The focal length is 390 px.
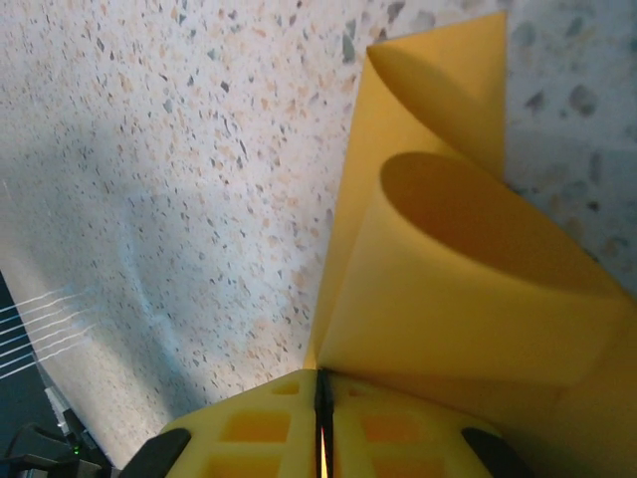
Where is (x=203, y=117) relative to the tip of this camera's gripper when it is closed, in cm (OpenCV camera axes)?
(-3.0, -6.5, 0.2)

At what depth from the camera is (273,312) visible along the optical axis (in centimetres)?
10.1

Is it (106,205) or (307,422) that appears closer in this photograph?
(307,422)

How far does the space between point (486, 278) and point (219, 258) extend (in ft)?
0.260

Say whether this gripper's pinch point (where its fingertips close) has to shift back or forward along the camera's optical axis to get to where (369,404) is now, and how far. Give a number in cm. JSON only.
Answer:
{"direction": "back", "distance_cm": 2.2}

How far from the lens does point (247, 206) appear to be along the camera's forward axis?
94 mm

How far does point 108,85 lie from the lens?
125 millimetres

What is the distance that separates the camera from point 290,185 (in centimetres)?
8.1

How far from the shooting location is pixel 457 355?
61mm

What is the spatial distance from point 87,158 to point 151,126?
68mm

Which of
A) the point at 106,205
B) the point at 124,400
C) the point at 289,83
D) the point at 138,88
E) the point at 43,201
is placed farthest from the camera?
the point at 124,400

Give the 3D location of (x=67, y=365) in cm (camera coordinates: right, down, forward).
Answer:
(-27.4, 13.3, 41.9)

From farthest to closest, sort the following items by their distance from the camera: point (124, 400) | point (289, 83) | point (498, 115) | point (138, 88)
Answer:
point (124, 400), point (138, 88), point (289, 83), point (498, 115)

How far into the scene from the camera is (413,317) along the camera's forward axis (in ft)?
0.202

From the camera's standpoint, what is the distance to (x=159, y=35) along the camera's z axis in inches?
3.80

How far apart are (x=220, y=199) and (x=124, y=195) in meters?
0.066

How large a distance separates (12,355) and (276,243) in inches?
31.06

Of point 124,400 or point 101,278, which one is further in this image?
point 124,400

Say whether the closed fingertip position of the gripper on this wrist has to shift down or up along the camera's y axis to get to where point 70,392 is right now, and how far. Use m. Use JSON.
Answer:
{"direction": "down", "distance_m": 0.152}

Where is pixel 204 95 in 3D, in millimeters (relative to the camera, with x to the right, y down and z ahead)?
(-27, -35, 91)

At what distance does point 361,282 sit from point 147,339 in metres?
0.154

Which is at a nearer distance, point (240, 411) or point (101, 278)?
point (240, 411)

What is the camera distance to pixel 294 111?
7.4 cm

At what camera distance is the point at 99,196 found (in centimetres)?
16.6

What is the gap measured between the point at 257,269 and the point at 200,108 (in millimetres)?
42

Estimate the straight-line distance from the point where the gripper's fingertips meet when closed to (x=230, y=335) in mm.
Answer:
42

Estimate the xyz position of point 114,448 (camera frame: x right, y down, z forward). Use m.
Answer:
(-0.198, 0.199, 0.373)
